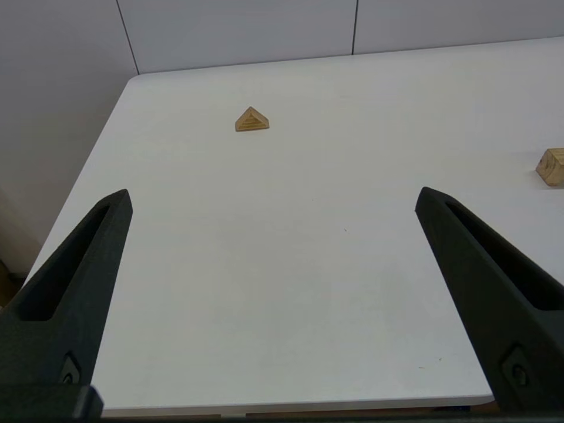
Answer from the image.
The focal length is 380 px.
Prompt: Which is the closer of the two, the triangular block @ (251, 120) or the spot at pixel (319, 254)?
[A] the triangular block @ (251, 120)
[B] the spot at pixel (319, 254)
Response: B

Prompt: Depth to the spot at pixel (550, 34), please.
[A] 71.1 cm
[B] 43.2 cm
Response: A

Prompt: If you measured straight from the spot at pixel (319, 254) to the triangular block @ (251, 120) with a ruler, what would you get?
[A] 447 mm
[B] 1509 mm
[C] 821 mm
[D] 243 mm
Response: D

